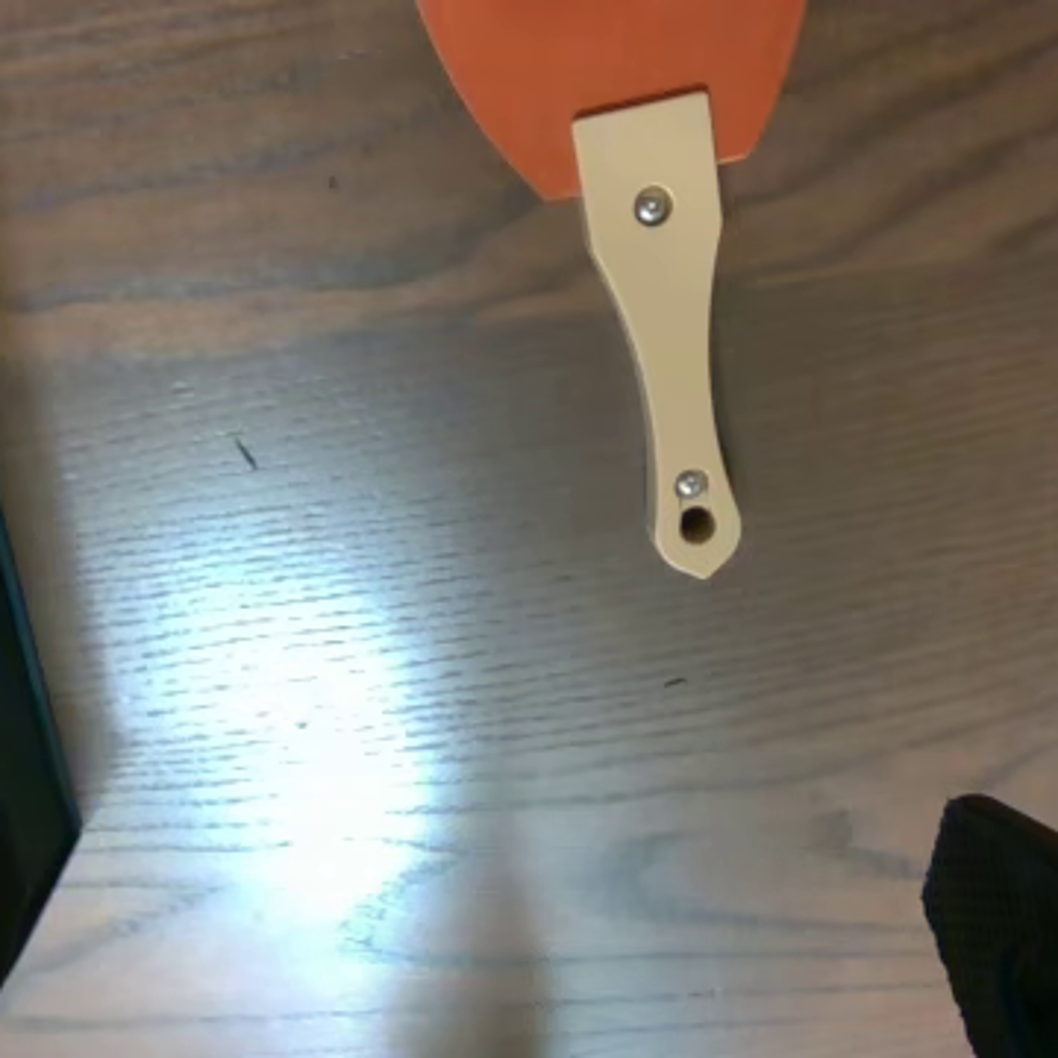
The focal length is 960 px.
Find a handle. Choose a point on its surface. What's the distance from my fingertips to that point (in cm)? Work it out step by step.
Where the fingertips would meet: pixel (465, 875), depth ≈ 9.5 cm
Handle: pixel (642, 145), depth ≈ 23.2 cm
Forward = object depth - fingertip depth = 23.2 - 9.5 = 13.7 cm
Right of the fingertips ≈ 4.3 cm
Down from the fingertips ≈ -12.8 cm
Straight-line distance = √(forward² + right² + down²) = √(13.7² + 4.3² + (-12.8)²) = 19.2 cm
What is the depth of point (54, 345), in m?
0.264
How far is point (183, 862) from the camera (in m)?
0.326
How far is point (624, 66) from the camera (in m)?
0.226
